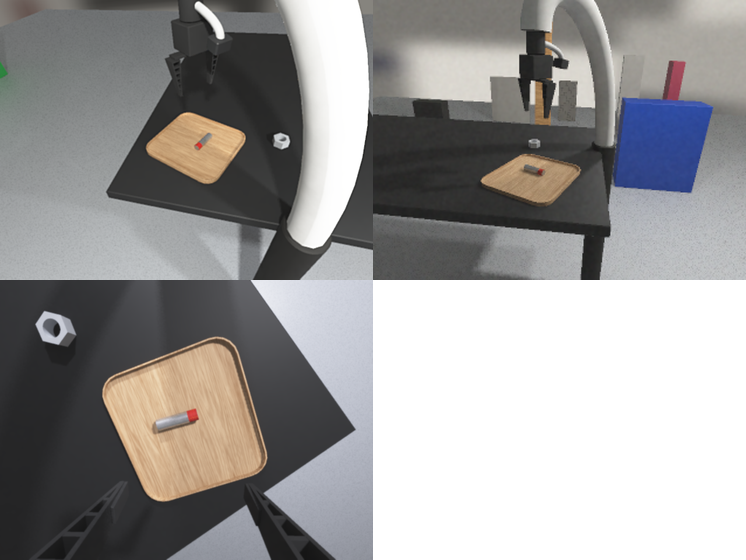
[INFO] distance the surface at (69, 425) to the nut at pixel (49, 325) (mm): 151
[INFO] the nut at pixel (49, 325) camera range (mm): 268
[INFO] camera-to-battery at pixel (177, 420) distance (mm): 282
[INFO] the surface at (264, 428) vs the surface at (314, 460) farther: surface at (314, 460)
